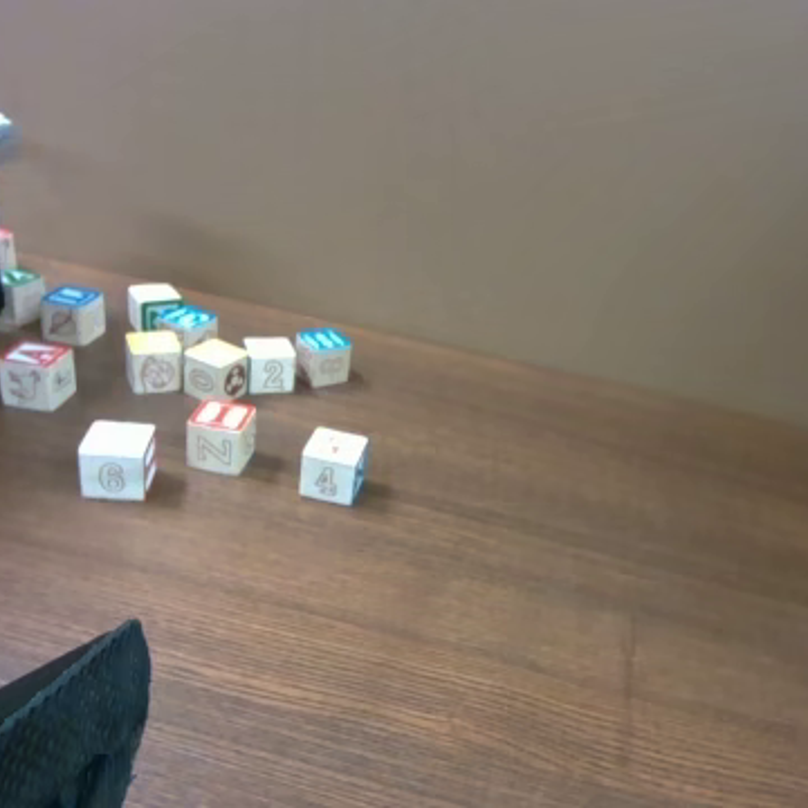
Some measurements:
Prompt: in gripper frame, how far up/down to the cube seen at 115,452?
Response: It's 0.10 m down.

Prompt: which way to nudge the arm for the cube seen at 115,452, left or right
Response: Looks like left.

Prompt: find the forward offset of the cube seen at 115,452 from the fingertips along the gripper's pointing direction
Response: Around 0.25 m forward.

